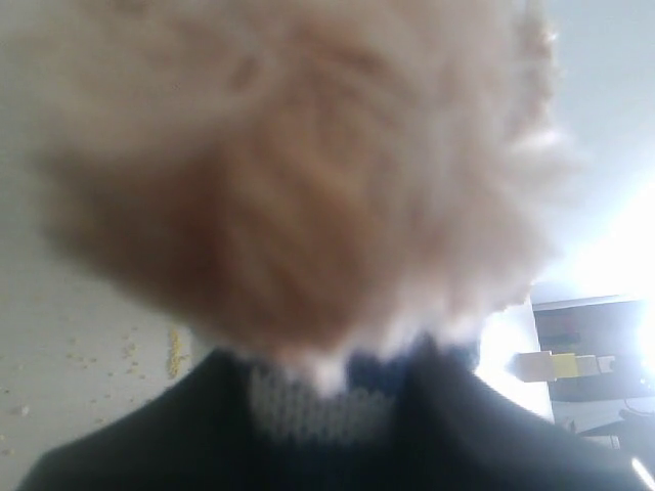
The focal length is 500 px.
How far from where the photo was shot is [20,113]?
0.198 m

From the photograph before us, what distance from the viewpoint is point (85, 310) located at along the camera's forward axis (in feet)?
0.678

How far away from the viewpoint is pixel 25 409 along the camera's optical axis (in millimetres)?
177

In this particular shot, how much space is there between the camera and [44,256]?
196 millimetres

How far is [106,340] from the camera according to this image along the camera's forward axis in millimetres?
212

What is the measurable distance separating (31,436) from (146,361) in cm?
5.8

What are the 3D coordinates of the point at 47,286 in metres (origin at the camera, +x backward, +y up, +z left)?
(-0.194, -0.025, 0.106)

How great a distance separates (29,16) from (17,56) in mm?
20

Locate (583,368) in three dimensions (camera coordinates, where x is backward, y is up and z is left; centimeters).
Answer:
(-144.5, -41.5, -73.4)

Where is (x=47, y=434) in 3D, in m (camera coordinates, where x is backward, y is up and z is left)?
(-0.182, -0.076, 0.099)

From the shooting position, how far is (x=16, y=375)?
0.581ft

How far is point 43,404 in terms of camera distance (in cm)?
18.3

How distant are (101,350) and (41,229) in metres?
0.054

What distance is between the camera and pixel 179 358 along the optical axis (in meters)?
0.247

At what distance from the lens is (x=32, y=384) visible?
0.181 meters
